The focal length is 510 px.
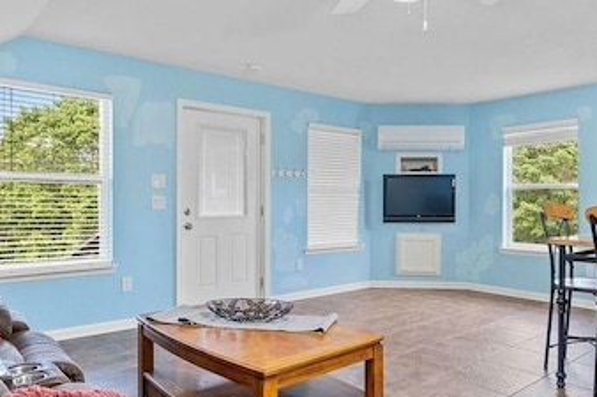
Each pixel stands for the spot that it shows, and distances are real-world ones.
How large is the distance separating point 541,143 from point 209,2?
4064mm

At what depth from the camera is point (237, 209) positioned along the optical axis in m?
5.25

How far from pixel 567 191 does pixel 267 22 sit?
375cm

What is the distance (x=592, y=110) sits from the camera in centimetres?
497

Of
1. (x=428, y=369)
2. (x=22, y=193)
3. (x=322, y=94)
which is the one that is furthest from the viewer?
(x=322, y=94)

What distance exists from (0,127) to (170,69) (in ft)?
4.72

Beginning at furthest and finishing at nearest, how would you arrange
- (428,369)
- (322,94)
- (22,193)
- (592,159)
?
1. (322,94)
2. (592,159)
3. (22,193)
4. (428,369)

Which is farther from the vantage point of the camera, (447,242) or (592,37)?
(447,242)

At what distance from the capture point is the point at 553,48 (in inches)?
154

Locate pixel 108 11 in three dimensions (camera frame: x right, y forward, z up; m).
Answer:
(-1.22, 3.40, 1.22)

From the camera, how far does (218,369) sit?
6.84ft

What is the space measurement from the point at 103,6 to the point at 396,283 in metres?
4.50

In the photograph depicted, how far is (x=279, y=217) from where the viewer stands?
18.1ft

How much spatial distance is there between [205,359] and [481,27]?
9.44ft

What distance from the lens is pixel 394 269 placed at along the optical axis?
6324 mm

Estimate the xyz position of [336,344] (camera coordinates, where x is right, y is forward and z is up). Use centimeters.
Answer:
(17, 216, -62)

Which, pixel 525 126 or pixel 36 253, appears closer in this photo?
pixel 36 253

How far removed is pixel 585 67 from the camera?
173 inches

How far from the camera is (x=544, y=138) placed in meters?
5.45

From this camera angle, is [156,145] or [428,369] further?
[156,145]

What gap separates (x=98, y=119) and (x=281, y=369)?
3184mm

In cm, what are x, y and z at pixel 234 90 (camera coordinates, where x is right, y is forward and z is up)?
(-62, 513, 108)

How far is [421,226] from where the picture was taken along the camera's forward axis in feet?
20.5
